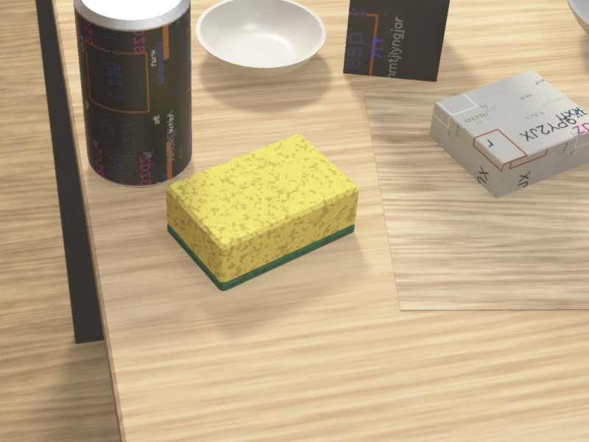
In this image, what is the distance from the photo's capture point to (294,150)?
2.249 feet

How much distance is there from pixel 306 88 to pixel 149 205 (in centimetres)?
16.0

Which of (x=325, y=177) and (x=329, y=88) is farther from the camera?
(x=329, y=88)

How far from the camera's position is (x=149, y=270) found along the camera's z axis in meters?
0.655

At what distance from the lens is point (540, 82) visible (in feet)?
2.499

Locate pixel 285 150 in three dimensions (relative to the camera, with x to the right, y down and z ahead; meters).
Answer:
(-0.006, -0.042, 0.685)

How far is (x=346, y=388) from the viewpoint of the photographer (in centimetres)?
59.9

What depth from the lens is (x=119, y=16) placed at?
2.056 feet

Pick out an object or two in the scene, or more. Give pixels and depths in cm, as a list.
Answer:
- bowl (261, 35): 83.2 cm
- box (512, 132): 72.0 cm

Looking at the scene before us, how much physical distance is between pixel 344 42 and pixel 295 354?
305mm

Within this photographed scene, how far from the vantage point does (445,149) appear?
2.450ft

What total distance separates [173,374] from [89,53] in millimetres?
189

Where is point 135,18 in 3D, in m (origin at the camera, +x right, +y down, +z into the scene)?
(-0.087, -0.111, 0.626)

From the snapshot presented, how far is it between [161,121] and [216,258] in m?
0.096

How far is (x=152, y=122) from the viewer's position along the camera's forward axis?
2.202 ft

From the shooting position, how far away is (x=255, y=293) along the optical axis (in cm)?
64.6

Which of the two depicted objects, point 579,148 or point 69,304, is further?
point 69,304

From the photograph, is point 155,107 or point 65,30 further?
point 65,30
